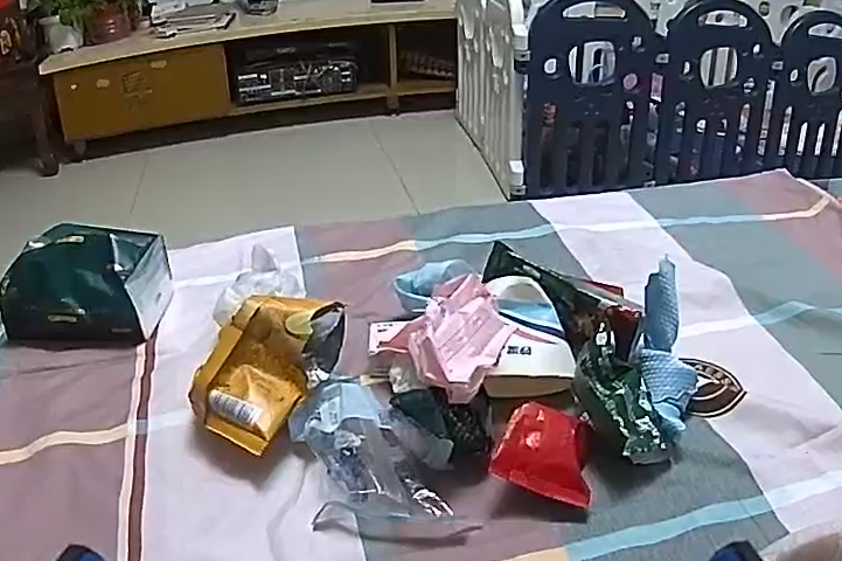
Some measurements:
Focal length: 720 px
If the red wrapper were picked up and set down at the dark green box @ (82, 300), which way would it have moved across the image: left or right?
left
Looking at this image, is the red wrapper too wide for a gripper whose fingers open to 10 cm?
nope
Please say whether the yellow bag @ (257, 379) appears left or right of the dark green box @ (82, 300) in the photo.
right
